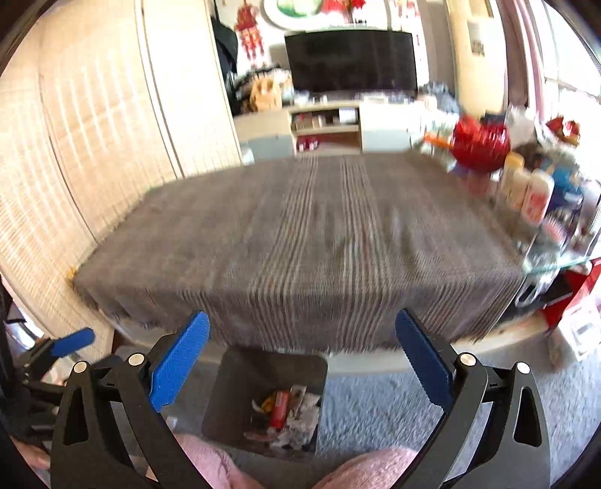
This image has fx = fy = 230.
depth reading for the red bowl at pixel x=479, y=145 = 40.8 centimeters
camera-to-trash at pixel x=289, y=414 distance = 41.1 centimeters
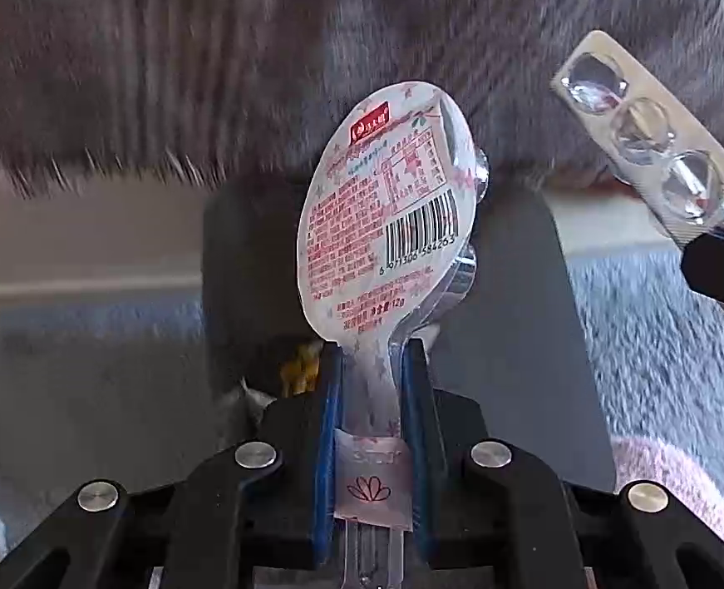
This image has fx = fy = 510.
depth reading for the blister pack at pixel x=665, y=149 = 14.3 centimeters
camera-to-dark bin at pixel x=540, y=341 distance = 25.1 centimeters
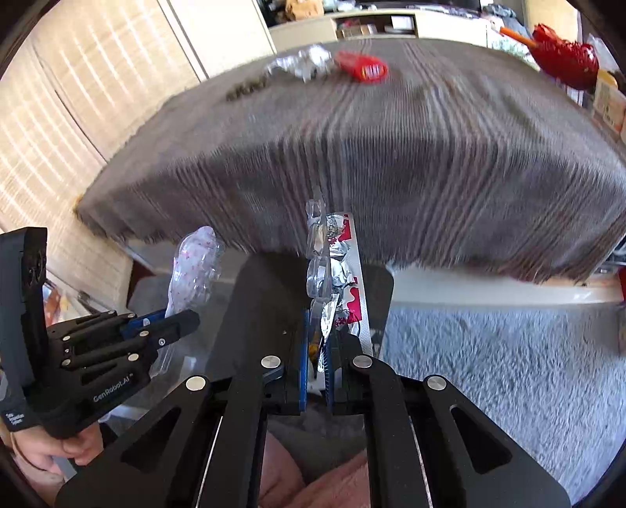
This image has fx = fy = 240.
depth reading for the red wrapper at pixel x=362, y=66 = 18.1 centimeters
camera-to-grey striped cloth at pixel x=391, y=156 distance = 14.9 centimeters
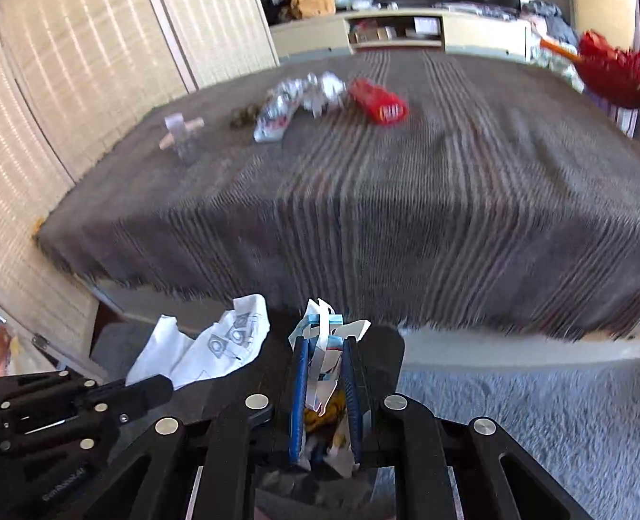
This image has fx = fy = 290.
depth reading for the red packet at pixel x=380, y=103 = 23.9 centimeters
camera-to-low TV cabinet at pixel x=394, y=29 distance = 123.5 centimeters
